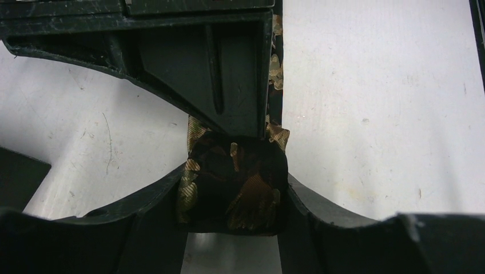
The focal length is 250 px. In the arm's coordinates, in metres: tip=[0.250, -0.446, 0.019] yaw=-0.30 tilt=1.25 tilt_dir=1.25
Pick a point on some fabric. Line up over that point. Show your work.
Fabric: pixel (233, 185)
Going straight down, the gripper lands at: (232, 168)
Offset right in the image ≈ 0.000 m
Offset up in the image ≈ -0.019 m
Image right, in the arm's axes = (cos(yaw), sin(yaw)) = (cos(-0.30), sin(-0.30)) = (0.955, -0.296)
Image up, in the arm's axes = (-sin(yaw), cos(yaw)) = (0.296, 0.955)
Move = offset right * image right + offset up * image up = 0.000 * (0.955, -0.296) + (-0.019) * (0.296, 0.955) = (-0.006, -0.018) m
Goal = tip + move = (0.250, -0.446) + (-0.006, -0.018) = (0.244, -0.464) m
Distance to move = sqrt((-0.006)^2 + (-0.018)^2) = 0.019 m
Lined up before the move (within 0.02 m)? 0.019 < 0.02, so yes
